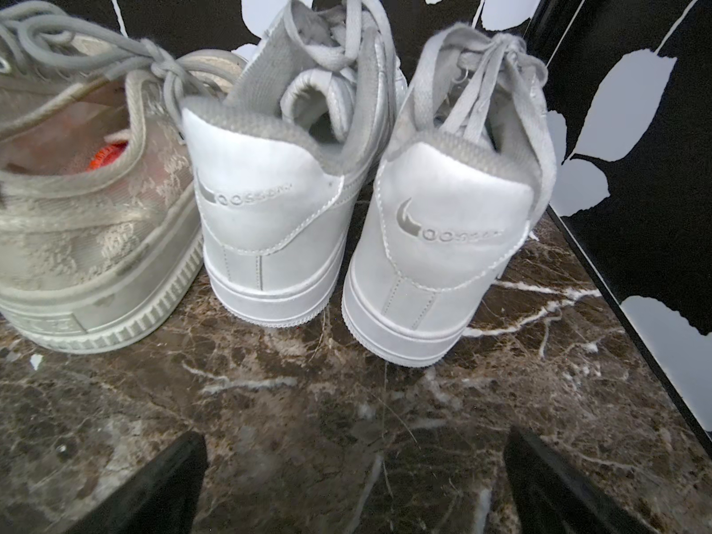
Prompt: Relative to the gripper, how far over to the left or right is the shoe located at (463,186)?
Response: 3.4cm to the right, approximately.

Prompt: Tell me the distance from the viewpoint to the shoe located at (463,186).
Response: The depth is 9.1cm.

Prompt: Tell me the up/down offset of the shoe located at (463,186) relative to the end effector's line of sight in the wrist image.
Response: Should be 6.9cm up.

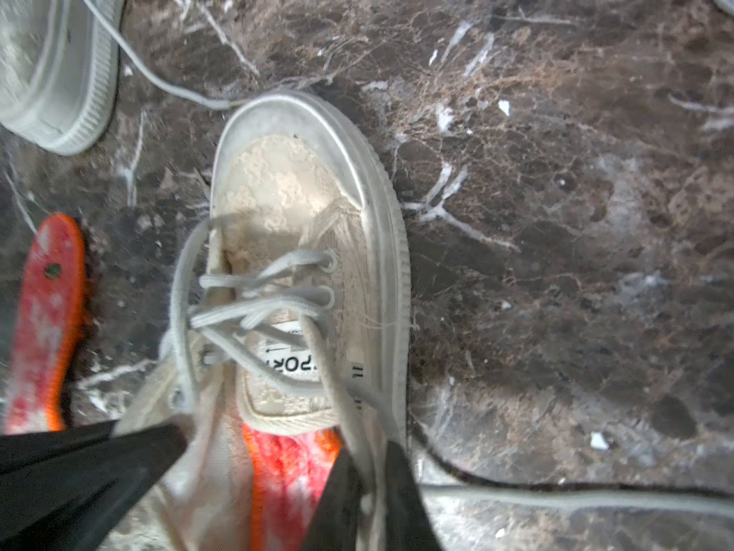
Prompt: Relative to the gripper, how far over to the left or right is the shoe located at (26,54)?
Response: 22.7cm to the left, approximately.

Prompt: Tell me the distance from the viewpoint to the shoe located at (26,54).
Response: The depth is 20.5cm.

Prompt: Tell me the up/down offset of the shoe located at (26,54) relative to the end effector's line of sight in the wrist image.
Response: Should be 12.3cm up.

